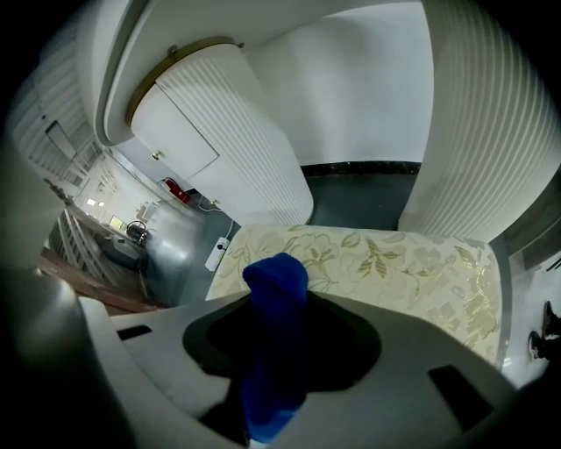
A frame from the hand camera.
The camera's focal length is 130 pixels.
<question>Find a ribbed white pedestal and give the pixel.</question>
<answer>[219, 148]</answer>
